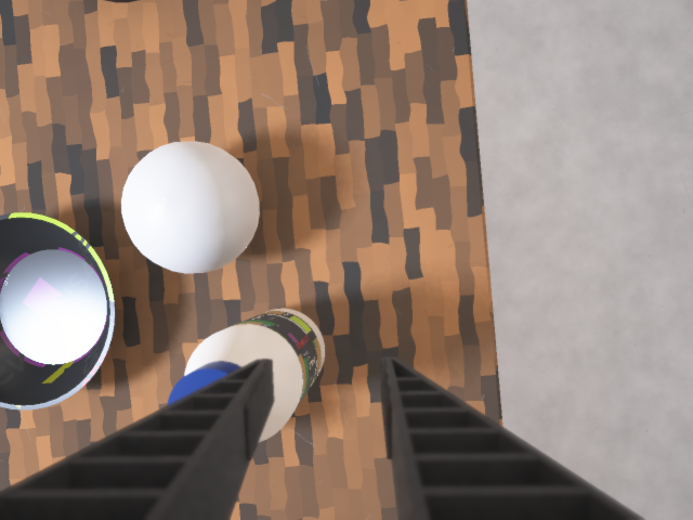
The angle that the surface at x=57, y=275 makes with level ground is 0°.
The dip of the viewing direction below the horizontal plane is 84°.
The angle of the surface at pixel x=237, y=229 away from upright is 24°.
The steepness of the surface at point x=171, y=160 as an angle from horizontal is 36°.
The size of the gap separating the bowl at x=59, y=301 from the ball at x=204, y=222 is 2.4 cm.
